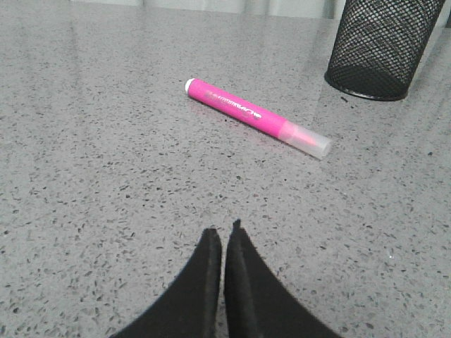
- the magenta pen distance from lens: 10.3 inches
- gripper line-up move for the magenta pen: Right 1.0 inches / up 0.3 inches
